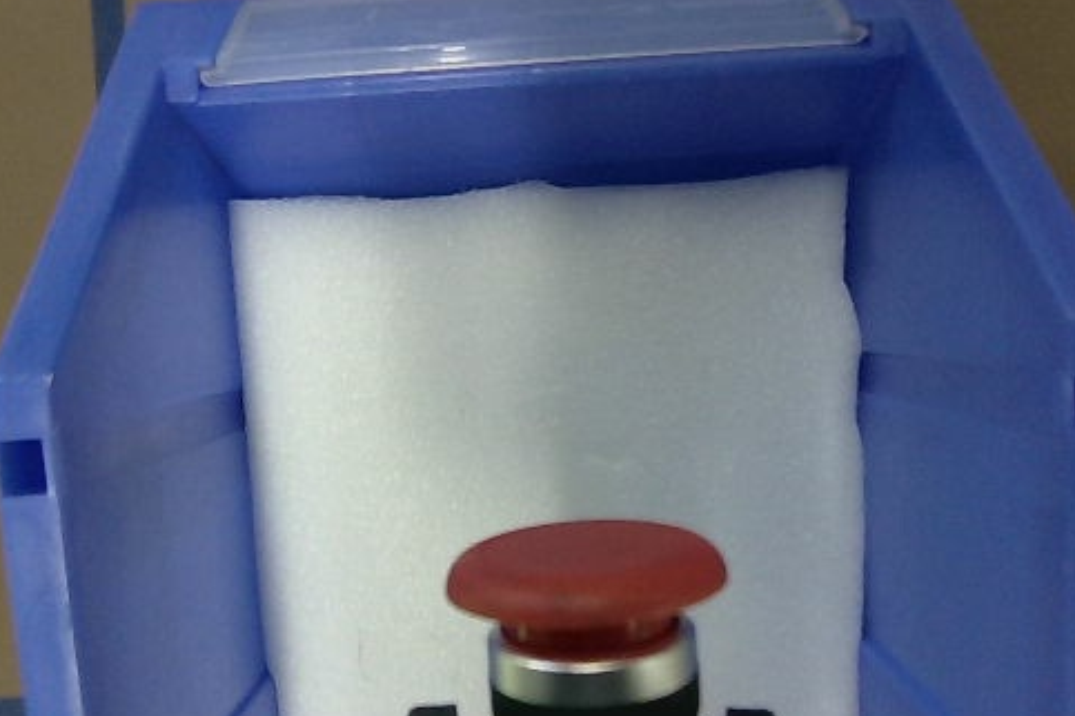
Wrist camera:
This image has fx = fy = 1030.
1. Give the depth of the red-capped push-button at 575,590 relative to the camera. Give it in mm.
It's roughly 136 mm from the lens.
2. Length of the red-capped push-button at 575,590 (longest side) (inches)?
Maybe 1.5 in.
